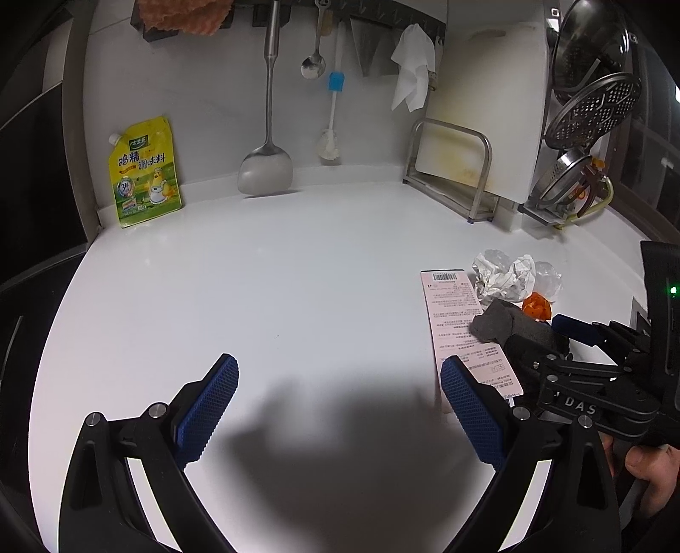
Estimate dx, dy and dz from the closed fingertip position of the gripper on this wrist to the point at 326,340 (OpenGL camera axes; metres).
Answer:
(-0.011, -0.010, -0.078)

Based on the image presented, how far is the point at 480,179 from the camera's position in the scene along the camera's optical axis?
38.5cm

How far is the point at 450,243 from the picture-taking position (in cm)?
36.2

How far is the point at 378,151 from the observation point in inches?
20.50

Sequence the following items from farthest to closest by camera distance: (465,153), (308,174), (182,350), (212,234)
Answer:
(308,174) > (465,153) > (212,234) > (182,350)

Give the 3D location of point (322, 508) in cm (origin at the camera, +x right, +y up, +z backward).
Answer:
(-1.0, -12.7, -10.8)

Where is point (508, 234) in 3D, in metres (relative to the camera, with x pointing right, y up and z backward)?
(0.329, 0.100, -0.427)

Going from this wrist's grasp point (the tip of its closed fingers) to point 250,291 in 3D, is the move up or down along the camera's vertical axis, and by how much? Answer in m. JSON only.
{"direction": "up", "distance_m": 0.029}

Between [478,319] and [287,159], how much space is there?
0.365 metres

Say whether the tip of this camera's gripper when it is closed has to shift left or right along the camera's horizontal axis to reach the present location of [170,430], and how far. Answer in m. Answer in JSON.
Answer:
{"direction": "left", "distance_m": 0.052}

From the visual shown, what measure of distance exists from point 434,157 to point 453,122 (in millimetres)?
90

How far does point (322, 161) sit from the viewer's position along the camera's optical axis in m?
0.483

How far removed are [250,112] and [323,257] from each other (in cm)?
30.7

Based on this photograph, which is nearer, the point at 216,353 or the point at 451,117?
the point at 216,353

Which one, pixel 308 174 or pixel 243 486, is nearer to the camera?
pixel 243 486

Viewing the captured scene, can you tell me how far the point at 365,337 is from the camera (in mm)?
214

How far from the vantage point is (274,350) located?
7.68 inches

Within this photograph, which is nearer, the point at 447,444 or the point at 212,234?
the point at 447,444

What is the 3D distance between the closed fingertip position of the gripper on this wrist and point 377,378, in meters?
0.069

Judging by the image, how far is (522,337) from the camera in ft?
0.551

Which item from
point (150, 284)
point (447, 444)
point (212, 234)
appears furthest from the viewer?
point (212, 234)

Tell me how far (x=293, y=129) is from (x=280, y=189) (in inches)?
4.75

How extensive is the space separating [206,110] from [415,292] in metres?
0.436

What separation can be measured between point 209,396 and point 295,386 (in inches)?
3.93

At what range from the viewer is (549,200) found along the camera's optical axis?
36.3 cm

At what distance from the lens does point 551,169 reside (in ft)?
1.084

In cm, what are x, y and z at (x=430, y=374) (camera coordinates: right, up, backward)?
(7.1, -7.0, -18.8)
